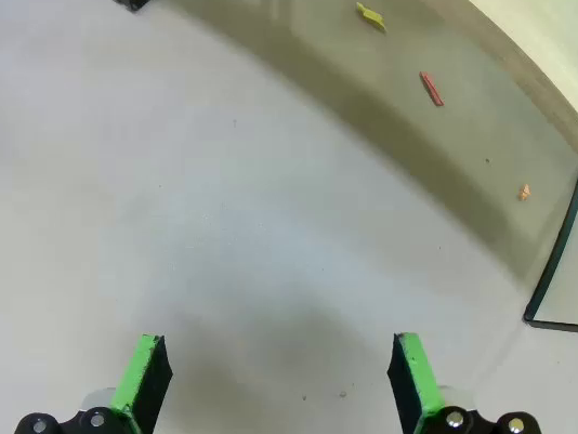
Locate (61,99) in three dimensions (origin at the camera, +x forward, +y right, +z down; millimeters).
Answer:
(232, -158, -85)

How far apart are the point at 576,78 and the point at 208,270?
21.8 cm

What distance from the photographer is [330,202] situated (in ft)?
0.834

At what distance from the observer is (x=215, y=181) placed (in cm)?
24.3

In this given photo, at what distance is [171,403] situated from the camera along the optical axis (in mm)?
220

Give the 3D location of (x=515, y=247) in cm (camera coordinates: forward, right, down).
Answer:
(27.8, 18.3, 2.2)

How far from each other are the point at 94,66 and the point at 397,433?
34.0 cm

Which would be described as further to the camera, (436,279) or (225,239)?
(436,279)

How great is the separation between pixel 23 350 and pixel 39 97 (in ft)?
0.580

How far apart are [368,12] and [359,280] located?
20.9 cm

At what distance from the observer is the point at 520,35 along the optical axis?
0.351ft

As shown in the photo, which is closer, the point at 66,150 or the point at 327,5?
the point at 66,150

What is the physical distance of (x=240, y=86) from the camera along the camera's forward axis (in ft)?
0.835

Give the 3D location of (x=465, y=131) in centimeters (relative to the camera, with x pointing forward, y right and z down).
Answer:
(28.3, 14.0, -6.9)

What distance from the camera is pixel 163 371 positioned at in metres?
0.122

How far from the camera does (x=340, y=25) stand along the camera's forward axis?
276 millimetres

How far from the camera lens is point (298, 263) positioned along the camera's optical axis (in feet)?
0.805

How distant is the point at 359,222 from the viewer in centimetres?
25.6

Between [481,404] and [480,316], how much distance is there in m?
0.072

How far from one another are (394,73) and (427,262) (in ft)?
0.471

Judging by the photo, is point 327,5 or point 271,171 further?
point 327,5
